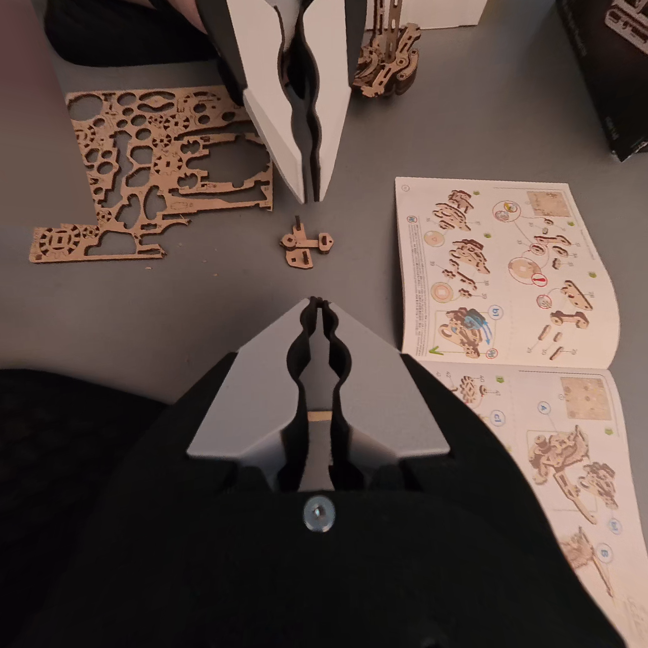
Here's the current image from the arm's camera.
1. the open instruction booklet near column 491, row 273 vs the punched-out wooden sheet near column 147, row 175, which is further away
The punched-out wooden sheet.
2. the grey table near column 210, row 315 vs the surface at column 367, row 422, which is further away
The grey table near column 210, row 315.
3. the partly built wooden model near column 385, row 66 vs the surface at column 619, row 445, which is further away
The partly built wooden model near column 385, row 66.
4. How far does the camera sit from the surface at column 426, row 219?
20.9cm.
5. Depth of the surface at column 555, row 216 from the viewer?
21.0cm.
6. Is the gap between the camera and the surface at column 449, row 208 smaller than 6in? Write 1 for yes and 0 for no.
0
